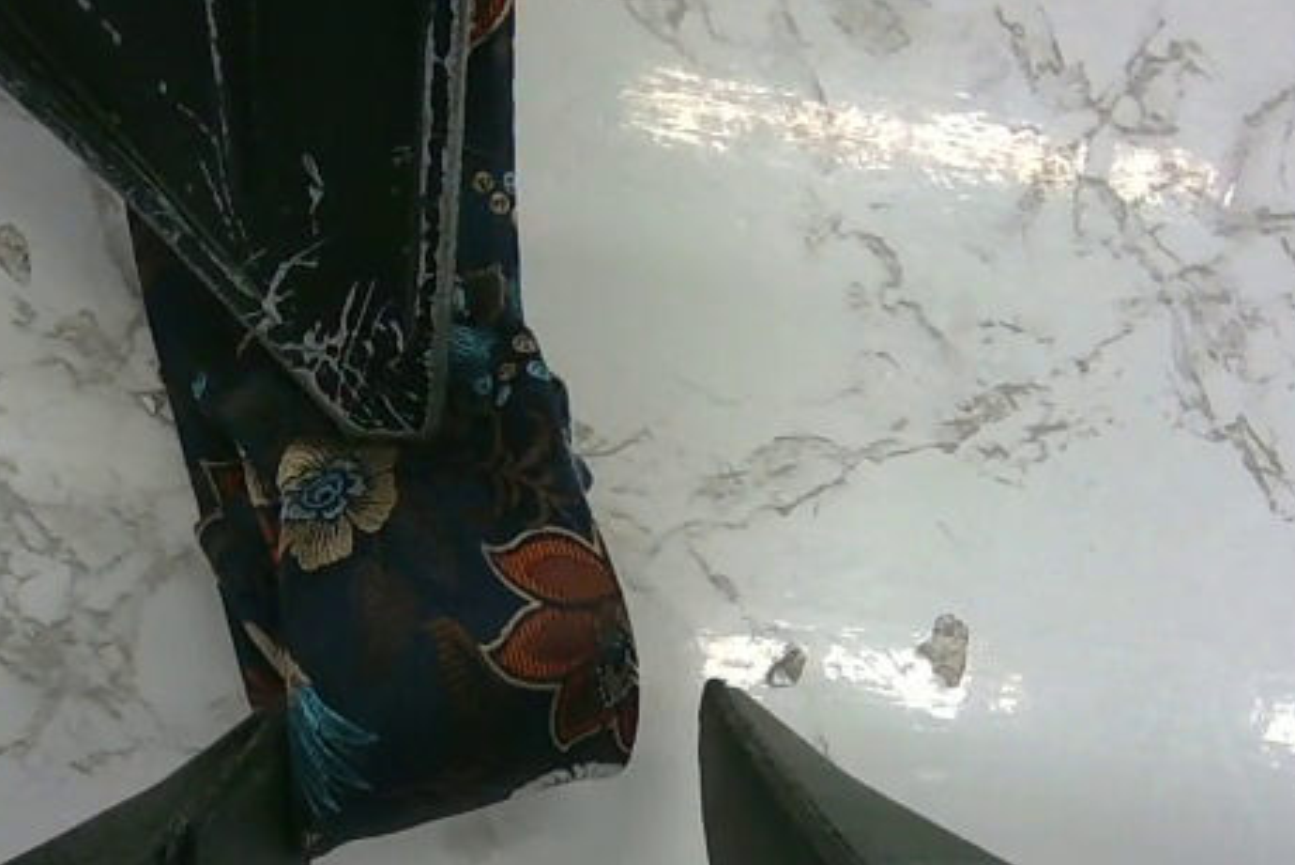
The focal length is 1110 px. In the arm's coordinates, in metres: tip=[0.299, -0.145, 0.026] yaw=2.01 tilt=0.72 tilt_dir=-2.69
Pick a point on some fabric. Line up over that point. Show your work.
Fabric: at (420, 590)
Where the gripper would land: (508, 717)
Gap right in the picture: about -0.009 m
Gap up in the picture: about 0.021 m
Picture right, in the arm's axes = (cos(yaw), sin(yaw)) = (cos(2.01), sin(2.01)) = (-0.425, 0.905)
Picture up, in the arm's axes = (-sin(yaw), cos(yaw)) = (-0.905, -0.425)
Move = gap right * picture right + gap up * picture up = -0.009 * (-0.425, 0.905) + 0.021 * (-0.905, -0.425) = (-0.015, -0.017) m
New position = tip + move = (0.299, -0.145) + (-0.015, -0.017) = (0.284, -0.162) m
Length of the move = sqrt((-0.015)^2 + (-0.017)^2) = 0.023 m
Lined up before moving (within 0.02 m)? 0.023 >= 0.02, so no
